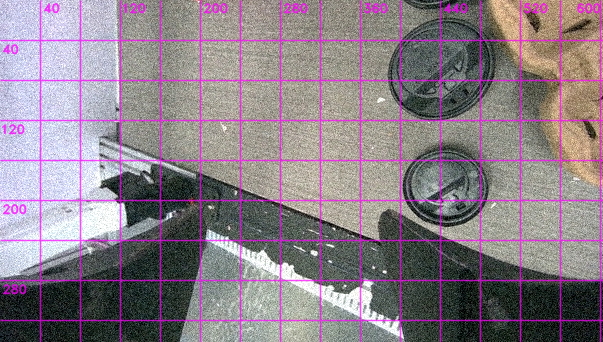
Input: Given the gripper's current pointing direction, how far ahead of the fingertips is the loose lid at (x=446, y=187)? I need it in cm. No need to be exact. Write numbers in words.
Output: fourteen centimetres
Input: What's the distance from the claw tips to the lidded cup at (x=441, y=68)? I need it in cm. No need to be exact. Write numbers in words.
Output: twenty-one centimetres
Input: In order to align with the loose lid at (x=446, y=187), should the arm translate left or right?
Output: right
